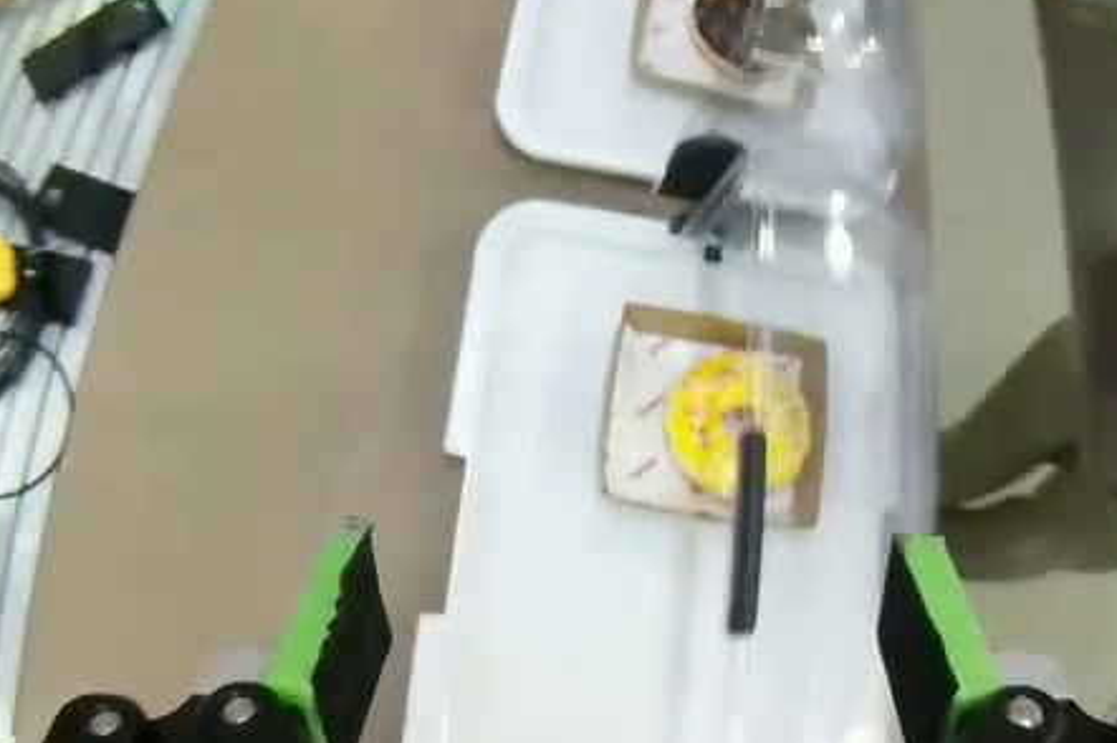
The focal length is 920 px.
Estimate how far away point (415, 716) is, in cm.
49.2
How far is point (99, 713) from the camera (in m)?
0.089
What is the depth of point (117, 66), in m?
0.797
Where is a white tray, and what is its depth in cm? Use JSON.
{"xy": [572, 104], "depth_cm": 67.3}
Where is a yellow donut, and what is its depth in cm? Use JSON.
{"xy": [713, 408], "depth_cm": 57.7}
